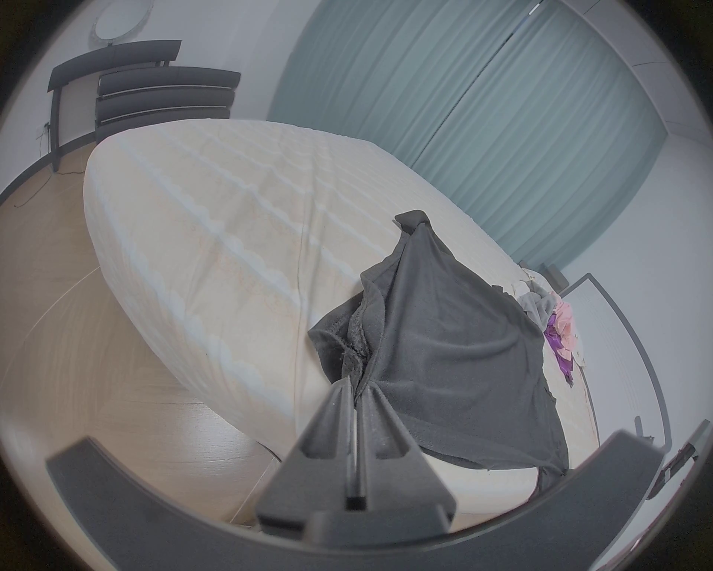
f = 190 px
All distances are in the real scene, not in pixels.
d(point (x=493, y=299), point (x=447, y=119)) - 153.0 centimeters
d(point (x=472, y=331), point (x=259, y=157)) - 45.1 centimeters
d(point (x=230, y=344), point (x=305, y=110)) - 218.5 centimeters
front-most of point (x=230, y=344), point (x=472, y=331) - point (x=230, y=344)
